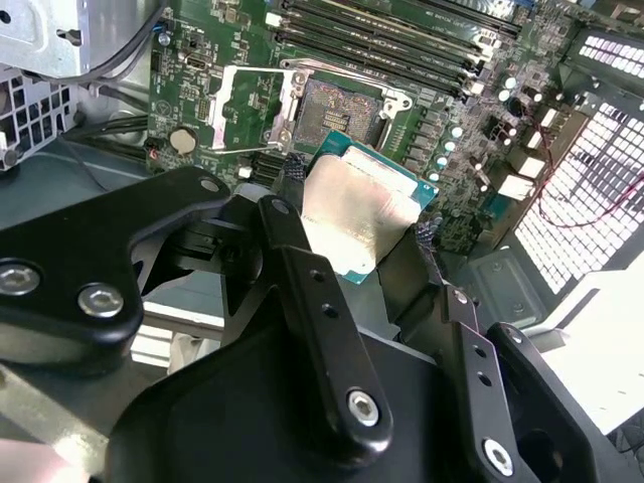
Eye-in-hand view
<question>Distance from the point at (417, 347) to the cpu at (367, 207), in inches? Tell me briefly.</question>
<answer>Around 2.1 in.</answer>
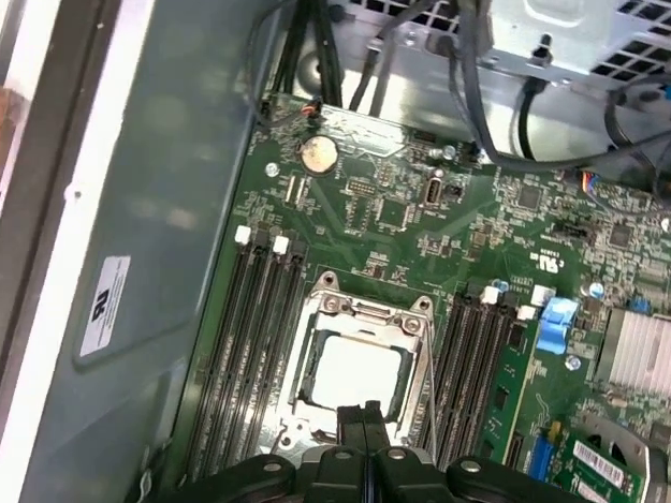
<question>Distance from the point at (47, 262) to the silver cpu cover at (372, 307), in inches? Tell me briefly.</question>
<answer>Around 6.6 in.</answer>
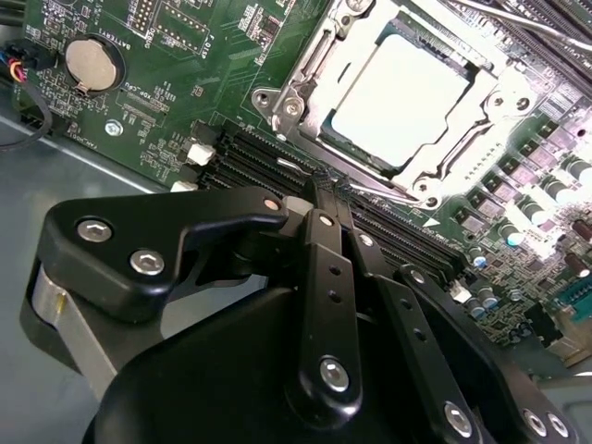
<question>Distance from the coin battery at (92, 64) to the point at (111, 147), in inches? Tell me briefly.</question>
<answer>Around 1.5 in.</answer>
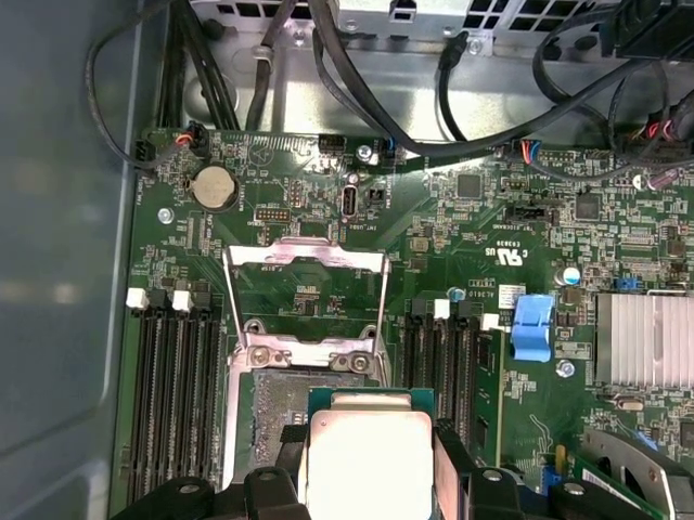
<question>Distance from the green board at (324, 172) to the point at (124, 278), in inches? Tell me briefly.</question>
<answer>Around 4.3 in.</answer>
